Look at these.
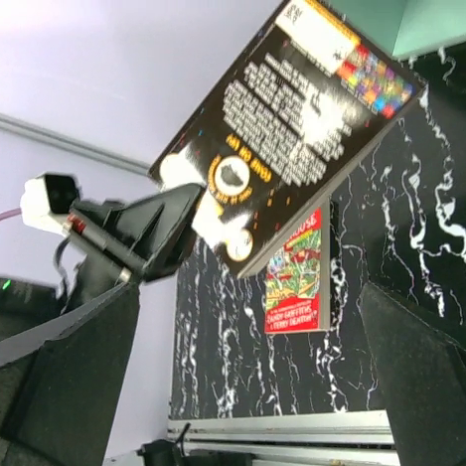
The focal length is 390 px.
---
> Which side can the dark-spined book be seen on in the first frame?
right
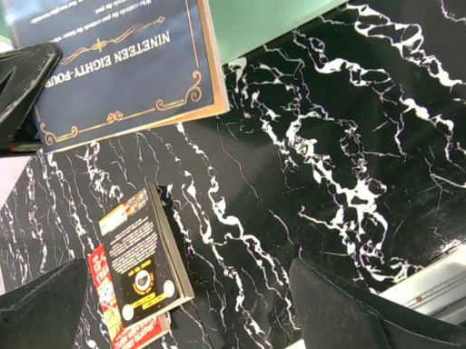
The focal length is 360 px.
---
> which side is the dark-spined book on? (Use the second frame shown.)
left
